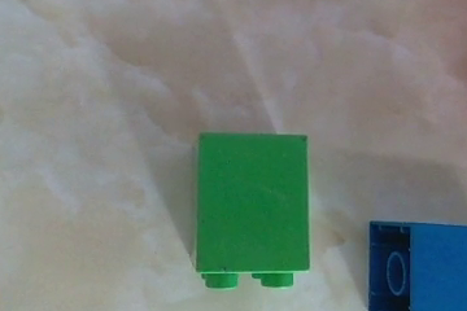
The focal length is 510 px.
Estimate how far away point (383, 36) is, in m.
0.195
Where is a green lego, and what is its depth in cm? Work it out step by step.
Pixel: (253, 176)
Edge pixels: (252, 134), (252, 274)
Apparent size = 274 - 134 = 140 px
Physical size: about 3.8 cm
Depth = focal length * physical size / apparent size = 510 * 3.8 / 140 = 13.8 cm
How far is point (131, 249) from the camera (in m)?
0.165
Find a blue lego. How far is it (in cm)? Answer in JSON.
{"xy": [435, 274], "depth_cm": 14.5}
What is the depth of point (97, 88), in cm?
17.5
